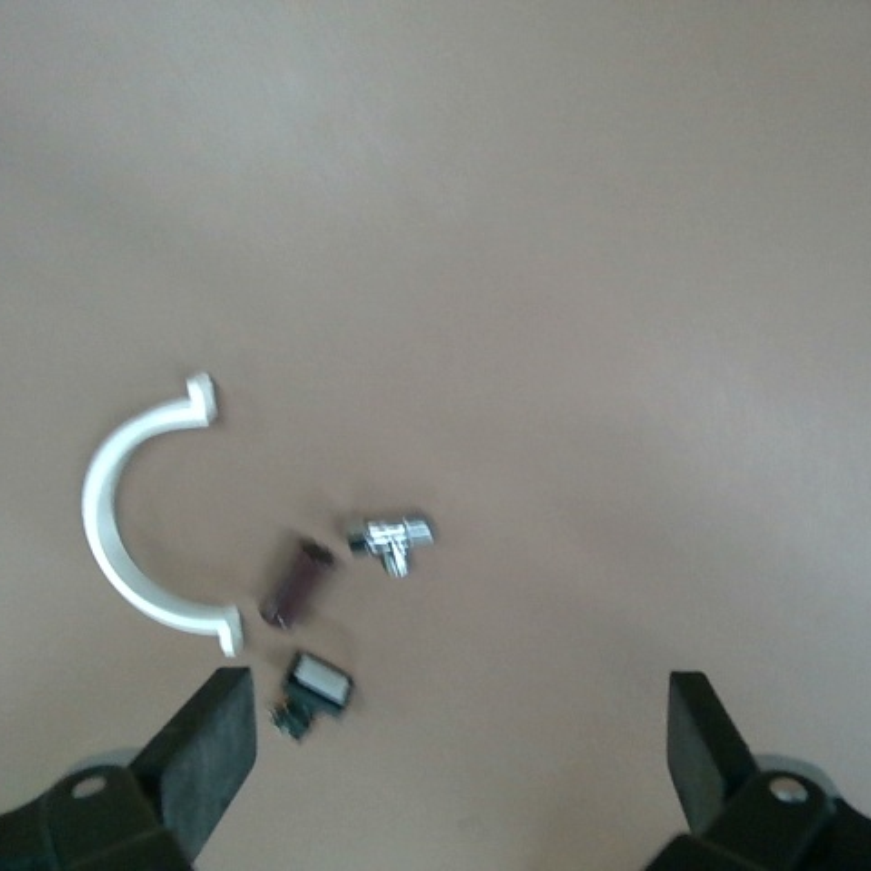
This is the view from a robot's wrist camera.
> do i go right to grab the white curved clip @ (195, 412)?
no
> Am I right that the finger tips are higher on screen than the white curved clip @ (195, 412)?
no
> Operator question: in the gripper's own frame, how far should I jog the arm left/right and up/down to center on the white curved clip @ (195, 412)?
0.198 metres left, 0.056 metres up
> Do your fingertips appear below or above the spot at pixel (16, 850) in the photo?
above
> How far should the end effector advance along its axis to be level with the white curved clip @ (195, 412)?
0.312 metres
